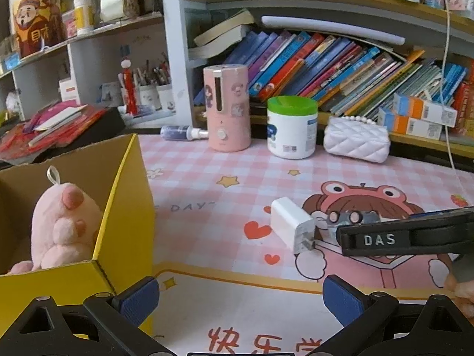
In the photo, is the box @ (413, 107) further right or further left than the white charger?
right

vertically in the picture, does the box @ (413, 107) go down or up to reach the white charger?
down

If the white charger stays put, does the box @ (413, 107) need a nudge closer to the camera or farther from the camera to meet it?
closer

